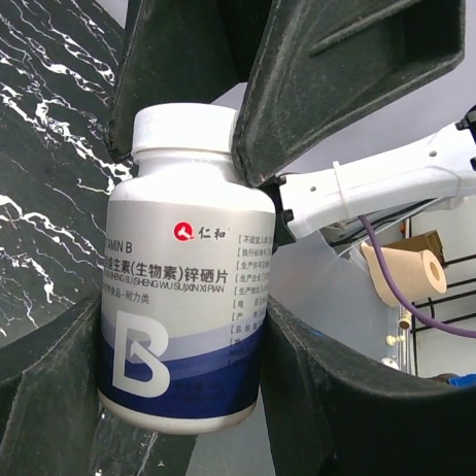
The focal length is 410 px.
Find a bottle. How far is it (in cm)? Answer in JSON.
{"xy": [188, 247], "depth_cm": 10.0}
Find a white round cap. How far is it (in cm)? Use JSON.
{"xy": [171, 126], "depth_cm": 10.5}
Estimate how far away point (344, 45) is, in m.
0.112
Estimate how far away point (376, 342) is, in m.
0.795
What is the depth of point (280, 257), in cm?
68.9
